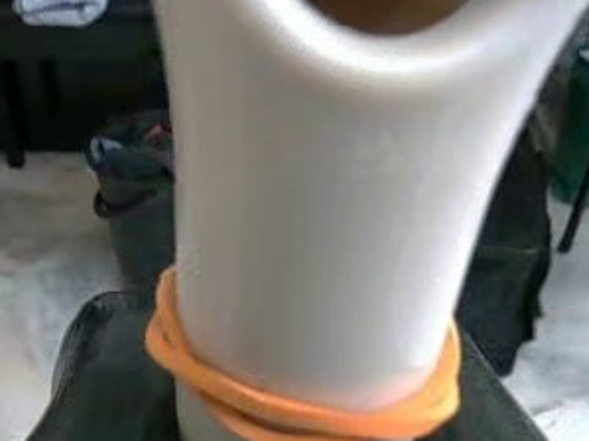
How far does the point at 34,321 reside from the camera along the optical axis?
1.317 metres

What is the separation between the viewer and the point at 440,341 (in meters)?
0.066

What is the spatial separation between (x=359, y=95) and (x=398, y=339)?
1.8 centimetres

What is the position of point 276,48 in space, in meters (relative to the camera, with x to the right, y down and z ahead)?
(-0.001, -0.012, 0.056)

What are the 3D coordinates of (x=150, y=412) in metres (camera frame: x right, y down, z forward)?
(-0.013, 0.017, 0.071)

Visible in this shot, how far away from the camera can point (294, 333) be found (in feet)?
0.186

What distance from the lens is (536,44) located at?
0.202 feet

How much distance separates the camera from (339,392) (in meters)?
0.058

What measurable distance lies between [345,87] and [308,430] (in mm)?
24

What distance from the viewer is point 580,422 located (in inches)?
45.28

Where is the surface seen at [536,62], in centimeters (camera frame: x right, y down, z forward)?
(1.8, -1.2, 6.4)

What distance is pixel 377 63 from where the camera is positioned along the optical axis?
5.3 cm

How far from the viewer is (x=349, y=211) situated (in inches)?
2.23

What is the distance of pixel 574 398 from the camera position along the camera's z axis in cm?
118.8
